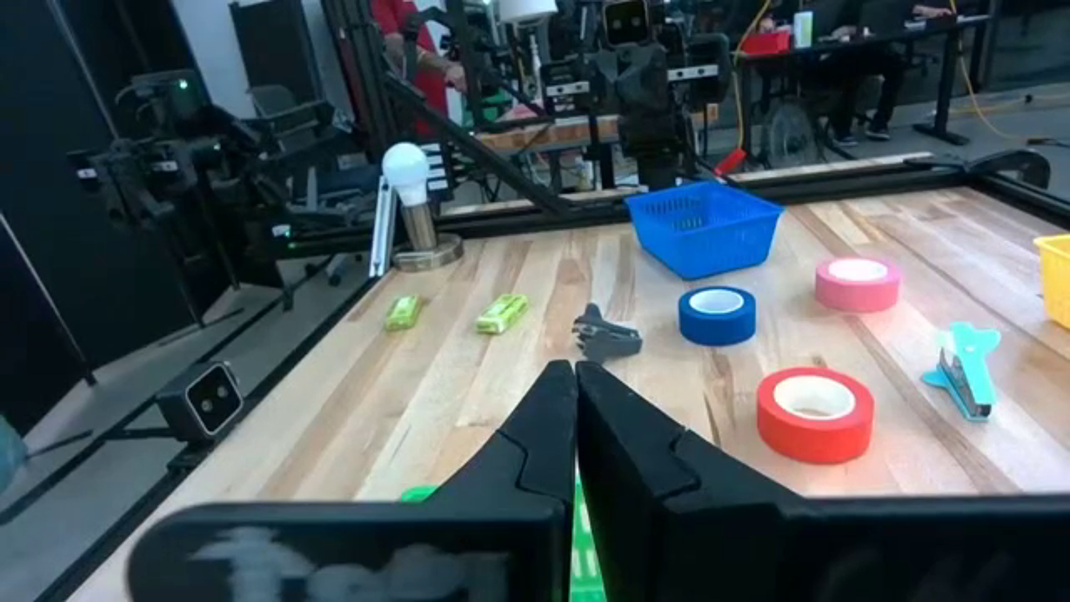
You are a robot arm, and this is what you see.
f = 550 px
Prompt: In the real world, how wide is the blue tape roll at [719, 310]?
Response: ~5.9 cm

